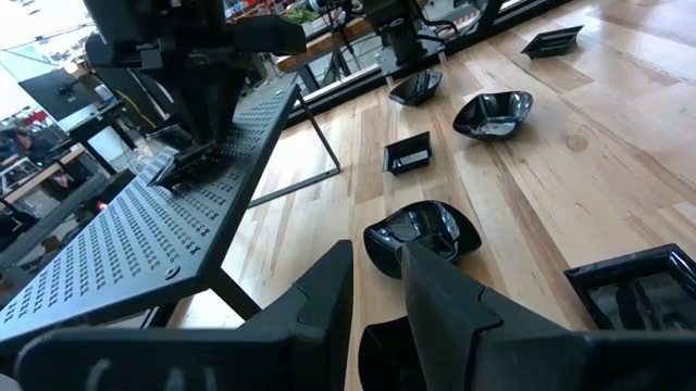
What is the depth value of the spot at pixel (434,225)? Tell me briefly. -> From the lens, the spot at pixel (434,225) is about 29.8 cm away.
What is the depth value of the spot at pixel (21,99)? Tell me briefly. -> From the lens, the spot at pixel (21,99) is about 334.1 cm away.
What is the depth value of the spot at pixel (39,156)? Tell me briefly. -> From the lens, the spot at pixel (39,156) is about 317.6 cm away.
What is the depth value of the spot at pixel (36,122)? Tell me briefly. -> From the lens, the spot at pixel (36,122) is about 329.2 cm away.
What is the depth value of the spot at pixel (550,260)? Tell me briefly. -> From the lens, the spot at pixel (550,260) is about 25.6 cm away.
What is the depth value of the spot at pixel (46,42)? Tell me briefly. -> From the lens, the spot at pixel (46,42) is about 347.5 cm away.
